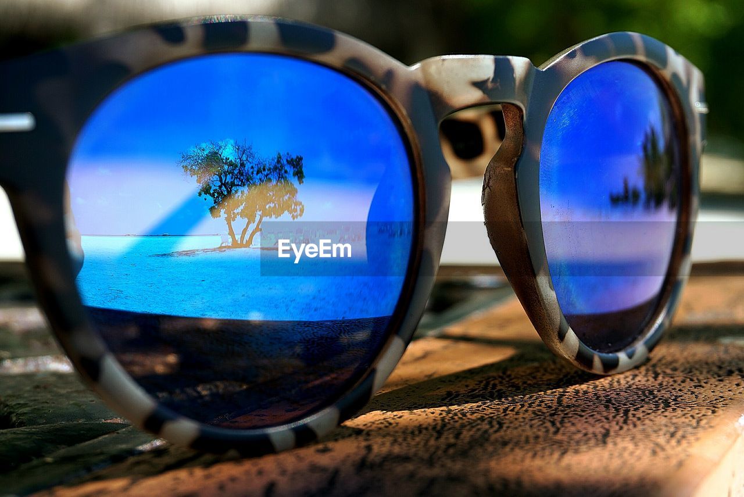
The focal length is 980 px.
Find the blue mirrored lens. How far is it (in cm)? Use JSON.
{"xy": [242, 232], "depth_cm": 12.2}
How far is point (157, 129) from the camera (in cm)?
11.6
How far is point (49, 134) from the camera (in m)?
0.106
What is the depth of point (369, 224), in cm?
12.9
